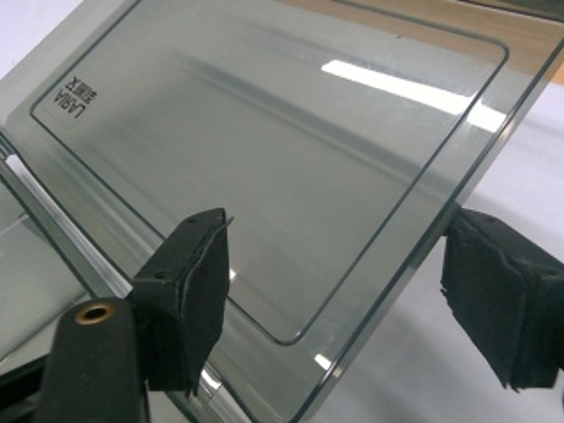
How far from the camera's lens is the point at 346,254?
0.142 meters

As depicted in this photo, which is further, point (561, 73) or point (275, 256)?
point (561, 73)

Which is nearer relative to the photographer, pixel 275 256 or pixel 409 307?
pixel 409 307

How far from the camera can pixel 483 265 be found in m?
0.078

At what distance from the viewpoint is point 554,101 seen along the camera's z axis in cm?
16.9

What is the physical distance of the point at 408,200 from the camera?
0.150 m

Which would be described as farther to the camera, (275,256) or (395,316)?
(275,256)

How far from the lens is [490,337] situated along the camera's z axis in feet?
0.248

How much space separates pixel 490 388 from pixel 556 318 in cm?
5.6

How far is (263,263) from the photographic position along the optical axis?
0.145m

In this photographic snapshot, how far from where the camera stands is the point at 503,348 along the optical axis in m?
0.071

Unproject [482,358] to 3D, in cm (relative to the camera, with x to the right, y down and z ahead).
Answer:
(6.1, 4.5, 11.3)

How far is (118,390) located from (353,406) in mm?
82

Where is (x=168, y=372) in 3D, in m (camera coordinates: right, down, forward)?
(-0.020, 0.029, 0.069)

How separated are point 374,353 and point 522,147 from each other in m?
0.110

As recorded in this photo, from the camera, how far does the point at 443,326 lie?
0.120 metres

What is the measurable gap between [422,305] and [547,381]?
5.8 centimetres
